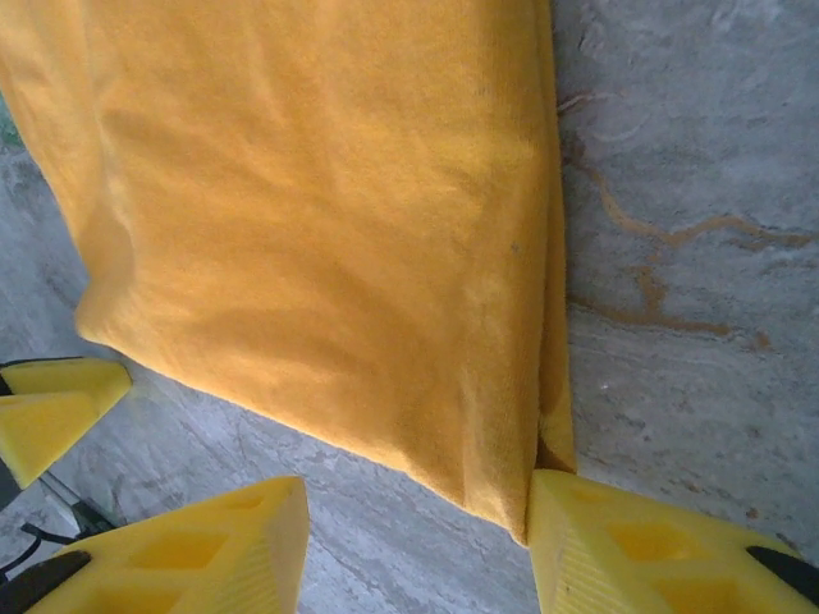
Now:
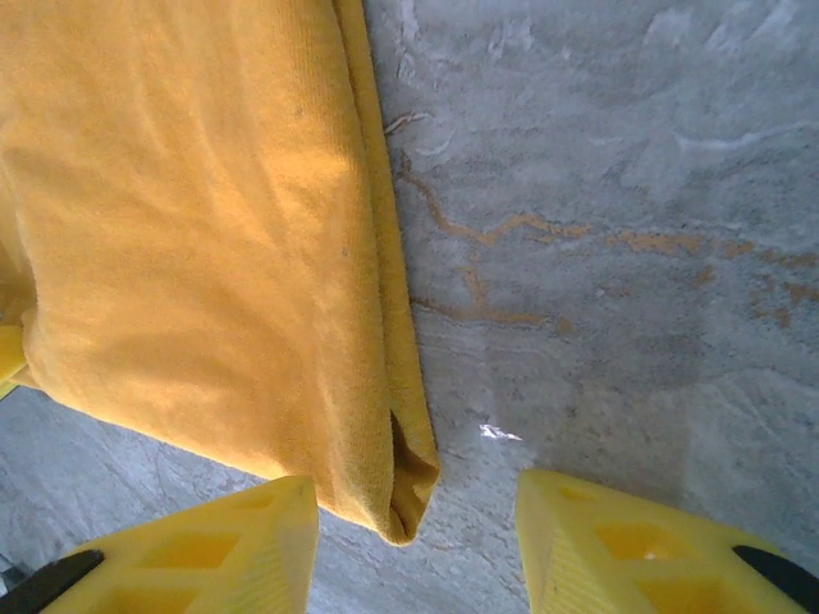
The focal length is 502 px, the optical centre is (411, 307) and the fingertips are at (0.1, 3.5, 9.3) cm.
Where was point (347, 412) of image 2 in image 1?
[494, 413]
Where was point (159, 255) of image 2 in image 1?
[268, 229]
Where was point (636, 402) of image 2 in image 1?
out of view
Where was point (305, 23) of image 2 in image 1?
out of view
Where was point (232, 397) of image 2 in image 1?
[349, 381]
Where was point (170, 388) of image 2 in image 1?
[277, 365]
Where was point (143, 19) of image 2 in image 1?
out of view
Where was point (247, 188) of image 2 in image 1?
[388, 168]
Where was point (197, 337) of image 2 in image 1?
[309, 316]
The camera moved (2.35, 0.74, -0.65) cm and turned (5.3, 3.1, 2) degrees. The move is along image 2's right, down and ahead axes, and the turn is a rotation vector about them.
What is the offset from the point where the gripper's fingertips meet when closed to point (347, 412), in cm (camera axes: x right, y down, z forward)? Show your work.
Same point in image 1: (494, 413)
Lens distortion: small
Without the rotation = (494, 413) rotated by (-5.3, -3.1, -2) degrees = (472, 459)
Disparity in x = 472 - 347 = 125 px
Pixels from centre = 472 - 411 = 61 px
Depth = (focal length * move right - pixels from centre * move ahead) / disparity = (502 * 2.35 - 61 * (-0.65)) / 125 = (1179.7 - (-39.65)) / 125 = 1219.35 / 125 = 9.8 cm
Right of the camera = (x - centre x) * depth / focal length = (347 - 411) * 9.8 / 502 = -1.2 cm
Down from the camera = (y - centre y) * depth / focal length = (412 - 307) * 9.8 / 502 = 2.0 cm
Offset = (right, down, depth) - fingertips = (-1.2, 2.0, 9.8) - (0.1, 3.5, 9.3) = (-1.3, -1.5, 0.5) cm
If I closed now, would that point be between the fingertips? maybe
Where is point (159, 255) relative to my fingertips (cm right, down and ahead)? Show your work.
Same point in image 1: (268, 229)
Lens distortion: small
Without the rotation = (268, 229) rotated by (-5.3, -3.1, -2) degrees = (238, 281)
Disparity in x = 238 - 159 = 79 px
Pixels from centre = 238 - 411 = -173 px
Depth = (focal length * move right - pixels from centre * move ahead) / disparity = (502 * 2.35 - (-173) * (-0.65)) / 79 = (1179.7 - 112.45) / 79 = 1067.25 / 79 = 13.5 cm
Right of the camera = (x - centre x) * depth / focal length = (159 - 411) * 13.5 / 502 = -6.8 cm
Down from the camera = (y - centre y) * depth / focal length = (255 - 307) * 13.5 / 502 = -1.4 cm
Offset = (right, down, depth) - fingertips = (-6.8, -1.4, 13.5) - (0.1, 3.5, 9.3) = (-6.9, -4.9, 4.2) cm
If I closed now, would that point be between the fingertips? no
